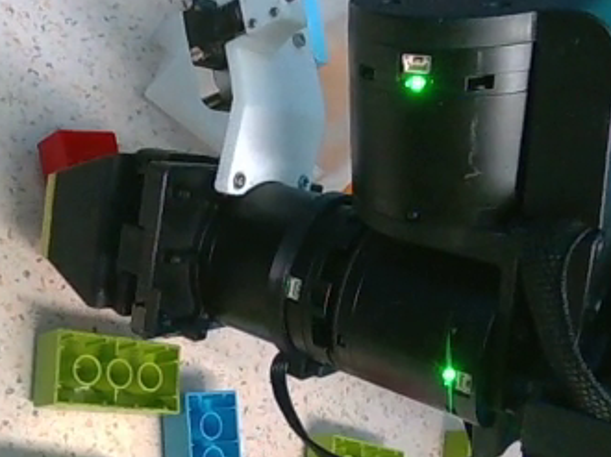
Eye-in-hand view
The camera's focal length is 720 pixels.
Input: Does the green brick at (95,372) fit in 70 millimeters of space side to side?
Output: yes
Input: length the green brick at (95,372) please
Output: Somewhere around 67 millimeters.
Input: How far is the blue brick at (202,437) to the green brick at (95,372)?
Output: roughly 65 millimeters
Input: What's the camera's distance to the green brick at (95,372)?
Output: 308 millimeters.
